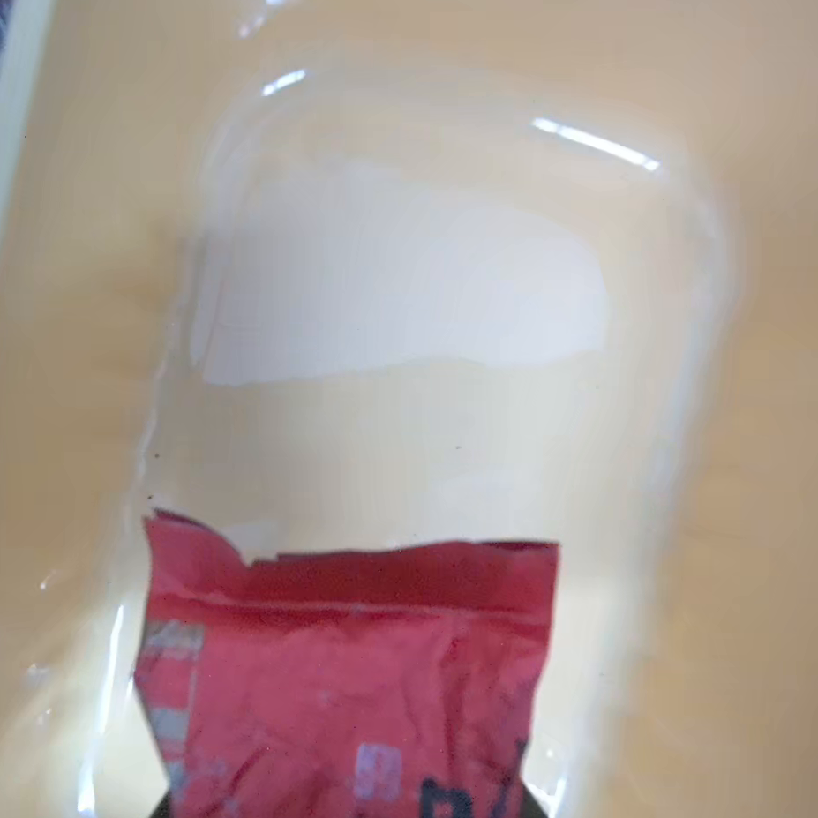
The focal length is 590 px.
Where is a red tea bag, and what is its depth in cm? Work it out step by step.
Location: (336, 679)
Edge pixels: (160, 748), (518, 776)
Span in the image = √((518 − 160)² + (776 − 748)²) = 359 px
True span ≈ 4.3 cm
Depth = focal length × true span ÷ span in the image = 590 × 4.3 ÷ 359 = 7.1 cm
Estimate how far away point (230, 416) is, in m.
0.153
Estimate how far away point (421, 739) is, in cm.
6.9
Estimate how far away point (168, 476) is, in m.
0.154
